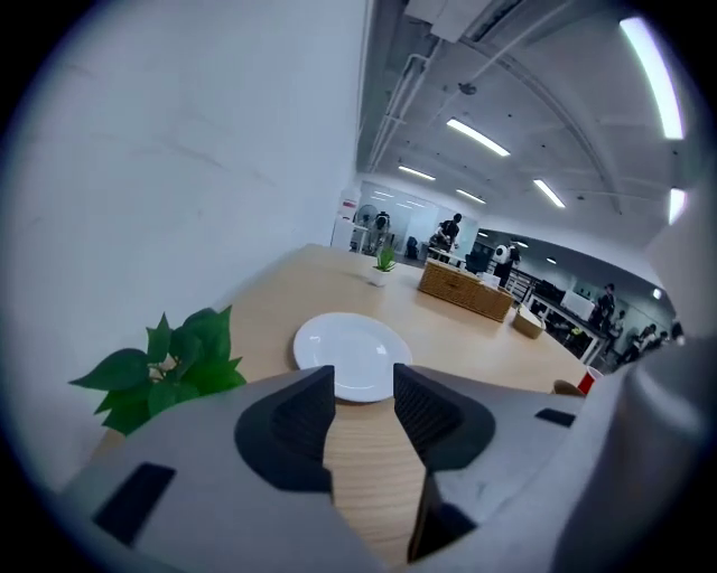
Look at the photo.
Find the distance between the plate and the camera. 21.0 cm.
